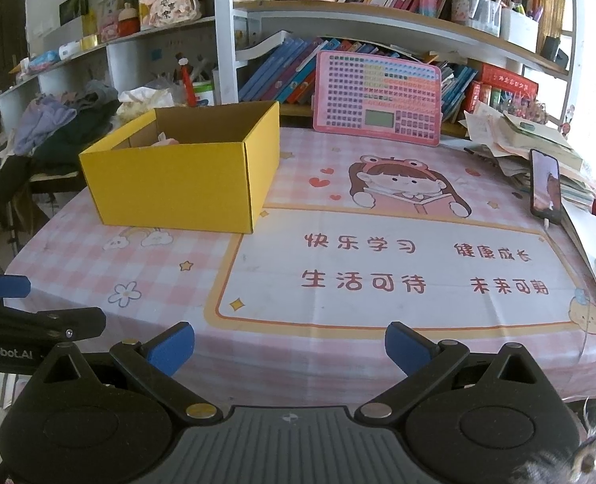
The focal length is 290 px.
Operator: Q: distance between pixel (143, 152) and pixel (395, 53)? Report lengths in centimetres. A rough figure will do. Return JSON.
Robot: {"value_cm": 67}
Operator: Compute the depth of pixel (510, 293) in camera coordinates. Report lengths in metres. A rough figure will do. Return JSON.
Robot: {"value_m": 0.30}
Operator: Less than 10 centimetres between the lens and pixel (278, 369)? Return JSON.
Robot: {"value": false}
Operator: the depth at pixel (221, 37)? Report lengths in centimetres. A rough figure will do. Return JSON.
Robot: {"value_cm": 58}
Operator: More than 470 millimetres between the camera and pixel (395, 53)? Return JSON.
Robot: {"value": true}
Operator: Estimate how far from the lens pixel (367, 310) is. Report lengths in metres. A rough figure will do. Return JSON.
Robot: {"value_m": 0.28}
